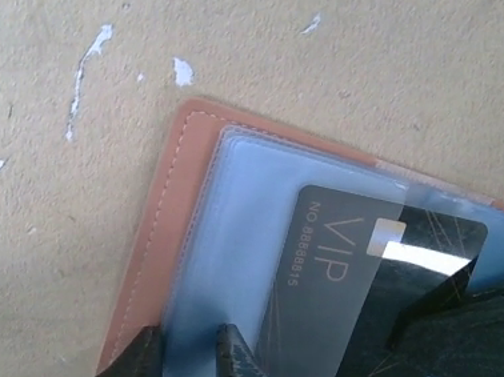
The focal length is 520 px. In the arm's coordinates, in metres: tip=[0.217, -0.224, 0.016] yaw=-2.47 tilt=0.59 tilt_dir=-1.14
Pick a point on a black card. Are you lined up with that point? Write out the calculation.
Black card: pixel (362, 257)
Where the gripper would land: (188, 330)
Gap right in the picture ≈ 0.050 m
Gap up in the picture ≈ 0.021 m
Picture right, in the arm's axes = (cos(yaw), sin(yaw)) = (cos(-2.47), sin(-2.47)) = (-0.783, -0.622)
Picture up, in the arm's axes = (-sin(yaw), cos(yaw)) = (0.622, -0.783)
Move = gap right · picture right + gap up · picture up = 0.050 · (-0.783, -0.622) + 0.021 · (0.622, -0.783) = (-0.026, -0.048) m
Target = tip + move = (0.217, -0.224) + (-0.026, -0.048) = (0.191, -0.272) m
Distance to move = √((-0.026)² + (-0.048)²) = 0.055 m
Lined up (within 0.02 m)? 0.055 ≥ 0.02, so no
